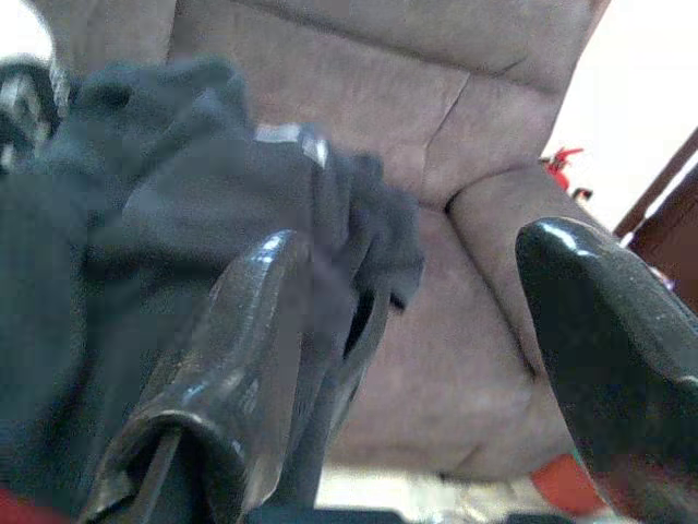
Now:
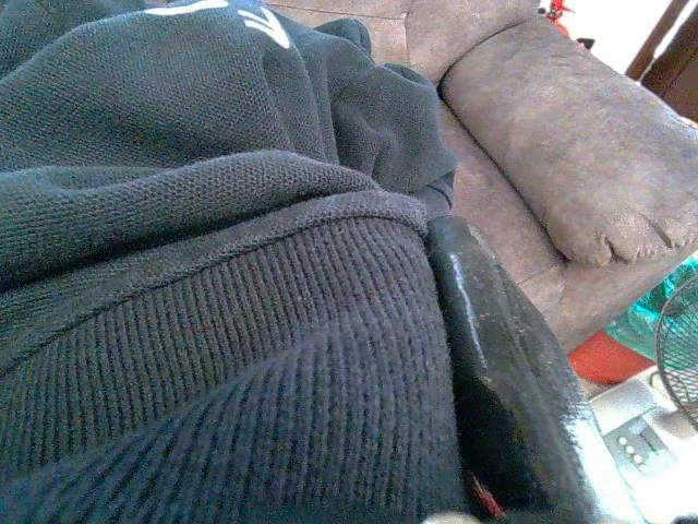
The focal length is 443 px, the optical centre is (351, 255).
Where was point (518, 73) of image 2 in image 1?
[513, 208]
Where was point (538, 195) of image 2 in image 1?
[516, 310]
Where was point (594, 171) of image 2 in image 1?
hidden
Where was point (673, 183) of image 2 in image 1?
hidden
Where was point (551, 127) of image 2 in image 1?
hidden
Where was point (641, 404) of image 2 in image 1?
out of view
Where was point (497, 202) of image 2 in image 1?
[480, 310]
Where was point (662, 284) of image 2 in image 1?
hidden
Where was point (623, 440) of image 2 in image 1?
out of view
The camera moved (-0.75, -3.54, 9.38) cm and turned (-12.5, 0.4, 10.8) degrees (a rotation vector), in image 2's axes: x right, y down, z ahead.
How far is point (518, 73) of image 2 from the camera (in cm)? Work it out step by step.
Match in image 1: (513, 208)
Lens distortion: small
With the camera's turn undone = (513, 208) rotated by (12.5, -0.4, -10.8) degrees = (497, 75)
Parallax in x = 497 - 518 = -21 px
Pixels from centre = 497 - 351 = 146 px
Depth = (focal length · move right - pixels from centre · move ahead) / parallax = (443 · (-0.75) - 146 · 9.38) / (-21) = (-332.25 - 1369.48) / (-21) = -1701.73 / (-21) = 81.0 cm
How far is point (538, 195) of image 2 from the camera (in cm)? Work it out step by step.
Match in image 1: (516, 310)
Lens distortion: small
With the camera's turn undone = (516, 310) rotated by (12.5, -0.4, -10.8) degrees = (511, 182)
Parallax in x = 511 - 538 = -27 px
Pixels from centre = 511 - 351 = 160 px
Depth = (focal length · move right - pixels from centre · move ahead) / parallax = (443 · (-0.75) - 160 · 9.38) / (-27) = (-332.25 - 1500.8) / (-27) = -1833.05 / (-27) = 67.9 cm
